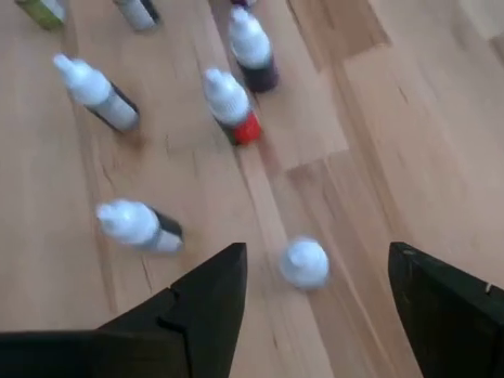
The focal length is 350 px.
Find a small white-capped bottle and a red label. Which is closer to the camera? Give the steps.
Small white-capped bottle: pixel (302, 260), depth: about 11.7 cm
Red label: pixel (247, 131), depth: about 17.1 cm
Comparison: 11.7 < 17.1
Closer: small white-capped bottle
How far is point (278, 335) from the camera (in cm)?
15.3
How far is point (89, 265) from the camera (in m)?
0.175
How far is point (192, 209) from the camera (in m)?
0.177
